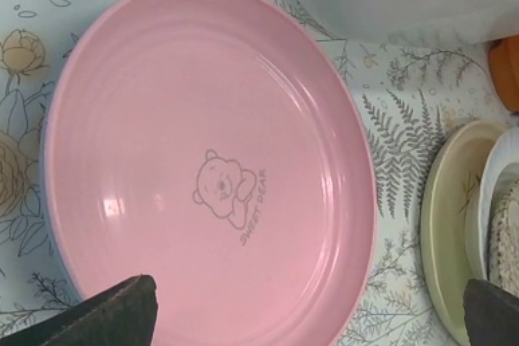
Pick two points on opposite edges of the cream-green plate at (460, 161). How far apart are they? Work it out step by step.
Real span ≈ 17.2 cm
Edges: (443, 324), (469, 123)
Apparent span = √((469 − 443)² + (324 − 123)²) = 203 px
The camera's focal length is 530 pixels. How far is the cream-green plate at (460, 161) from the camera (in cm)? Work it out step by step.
Depth = focal length × real span / apparent span = 530 × 17.2 / 203 = 44.9 cm
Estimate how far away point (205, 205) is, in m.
0.262
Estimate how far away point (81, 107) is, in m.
0.211
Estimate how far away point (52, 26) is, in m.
0.231
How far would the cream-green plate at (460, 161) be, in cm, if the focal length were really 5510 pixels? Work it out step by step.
Depth = focal length × real span / apparent span = 5510 × 17.2 / 203 = 466.9 cm
